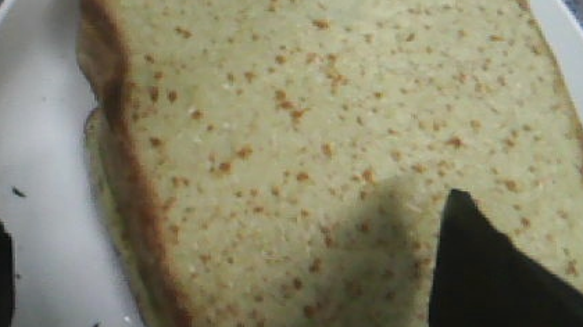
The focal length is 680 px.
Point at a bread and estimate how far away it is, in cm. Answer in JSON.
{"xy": [311, 58], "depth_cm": 14.3}
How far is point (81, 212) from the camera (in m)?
0.157
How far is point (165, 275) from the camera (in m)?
0.128
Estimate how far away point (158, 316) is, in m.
0.136
